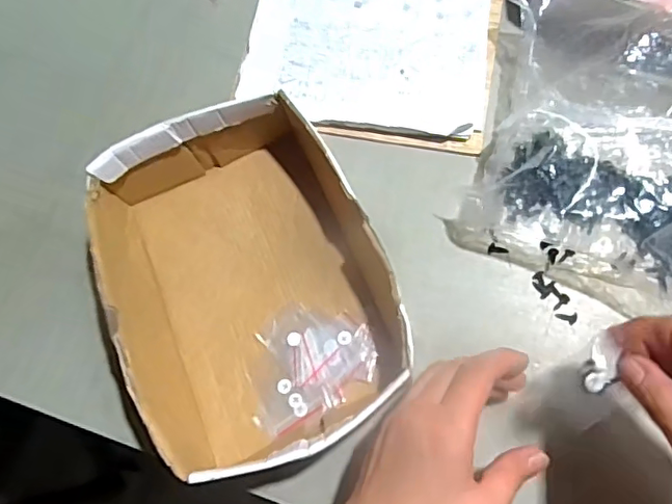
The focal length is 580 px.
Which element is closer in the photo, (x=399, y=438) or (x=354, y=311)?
(x=399, y=438)

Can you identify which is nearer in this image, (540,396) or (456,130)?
(540,396)

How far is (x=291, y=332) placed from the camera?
44.9 cm

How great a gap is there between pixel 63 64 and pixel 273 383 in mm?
342

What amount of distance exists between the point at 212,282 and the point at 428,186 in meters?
0.188

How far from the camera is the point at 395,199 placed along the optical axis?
1.525ft

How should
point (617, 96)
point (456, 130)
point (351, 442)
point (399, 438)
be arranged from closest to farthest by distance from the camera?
point (399, 438)
point (617, 96)
point (351, 442)
point (456, 130)

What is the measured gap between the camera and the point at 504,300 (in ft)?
1.453

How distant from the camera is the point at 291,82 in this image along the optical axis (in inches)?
19.85

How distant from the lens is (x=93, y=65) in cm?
53.7

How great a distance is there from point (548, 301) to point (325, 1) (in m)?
0.333

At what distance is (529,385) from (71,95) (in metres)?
0.452

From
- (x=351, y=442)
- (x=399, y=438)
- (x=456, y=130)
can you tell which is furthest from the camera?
(x=456, y=130)

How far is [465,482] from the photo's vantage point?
0.319 meters

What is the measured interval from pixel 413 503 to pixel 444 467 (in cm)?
2.5

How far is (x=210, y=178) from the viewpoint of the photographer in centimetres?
49.2

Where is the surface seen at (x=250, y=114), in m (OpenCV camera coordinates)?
(-0.063, -0.107, 0.449)

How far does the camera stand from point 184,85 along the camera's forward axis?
0.533 meters

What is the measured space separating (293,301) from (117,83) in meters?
0.260

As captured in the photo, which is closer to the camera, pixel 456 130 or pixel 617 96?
pixel 617 96

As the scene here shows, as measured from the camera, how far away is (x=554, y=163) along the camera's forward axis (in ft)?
1.272

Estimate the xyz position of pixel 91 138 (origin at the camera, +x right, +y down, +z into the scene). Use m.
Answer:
(-0.206, -0.099, 0.514)

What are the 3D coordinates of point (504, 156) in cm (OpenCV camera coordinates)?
(13.0, -7.4, 43.1)
